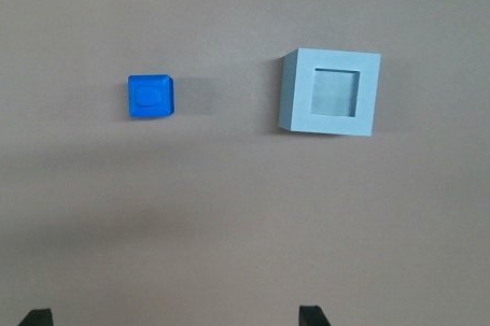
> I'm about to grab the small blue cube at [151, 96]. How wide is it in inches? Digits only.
1.9
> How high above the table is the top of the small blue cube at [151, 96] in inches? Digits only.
3.2
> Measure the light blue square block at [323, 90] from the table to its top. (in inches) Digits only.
3.1
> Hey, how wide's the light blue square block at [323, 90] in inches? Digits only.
4.1
